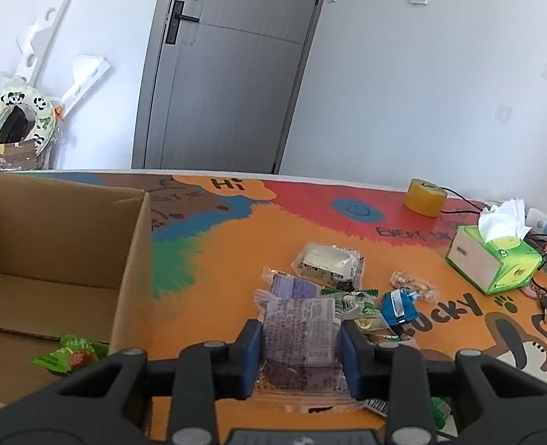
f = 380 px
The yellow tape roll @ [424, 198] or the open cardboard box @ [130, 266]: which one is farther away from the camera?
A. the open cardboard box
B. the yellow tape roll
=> B
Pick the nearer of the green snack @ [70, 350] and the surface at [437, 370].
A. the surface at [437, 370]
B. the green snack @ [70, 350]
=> A
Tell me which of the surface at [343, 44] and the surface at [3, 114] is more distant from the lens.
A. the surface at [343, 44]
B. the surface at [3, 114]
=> A
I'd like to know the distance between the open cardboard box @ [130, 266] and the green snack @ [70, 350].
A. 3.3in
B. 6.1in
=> A
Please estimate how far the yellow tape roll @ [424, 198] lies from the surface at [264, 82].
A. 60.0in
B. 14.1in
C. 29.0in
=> A
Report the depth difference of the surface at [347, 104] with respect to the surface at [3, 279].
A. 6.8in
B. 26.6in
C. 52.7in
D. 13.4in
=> C
